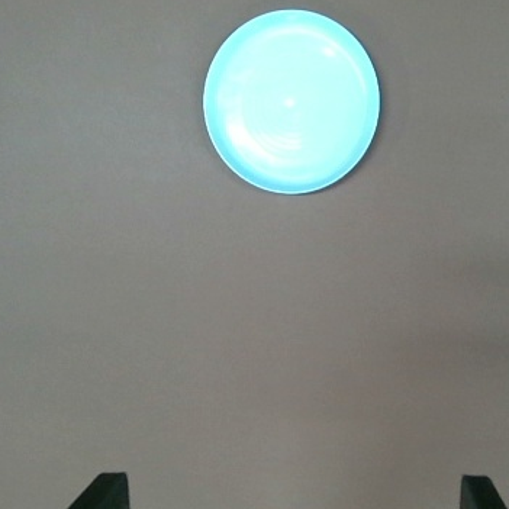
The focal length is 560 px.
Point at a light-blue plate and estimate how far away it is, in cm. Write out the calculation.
Pixel: (290, 99)
Edges: (291, 10), (291, 193)
Apparent size = 193 - 10 = 183 px
Physical size ~ 18.6 cm
Depth = focal length * physical size / apparent size = 560 * 18.6 / 183 = 56.9 cm
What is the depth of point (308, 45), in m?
0.584
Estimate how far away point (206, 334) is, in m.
0.657
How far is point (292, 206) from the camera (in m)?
0.624
